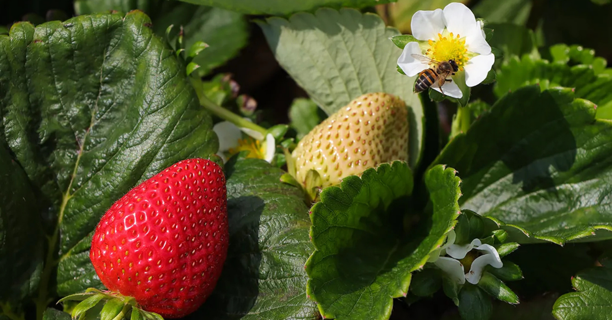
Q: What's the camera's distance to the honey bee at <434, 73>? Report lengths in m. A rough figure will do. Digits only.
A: 0.21
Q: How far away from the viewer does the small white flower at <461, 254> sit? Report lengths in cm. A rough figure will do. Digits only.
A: 21
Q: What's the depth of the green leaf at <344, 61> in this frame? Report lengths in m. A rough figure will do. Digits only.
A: 0.26
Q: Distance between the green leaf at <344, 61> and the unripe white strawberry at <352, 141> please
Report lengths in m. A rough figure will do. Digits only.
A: 0.03
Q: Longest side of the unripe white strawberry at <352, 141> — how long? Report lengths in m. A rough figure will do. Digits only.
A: 0.04
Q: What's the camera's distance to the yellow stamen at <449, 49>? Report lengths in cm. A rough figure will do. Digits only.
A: 22
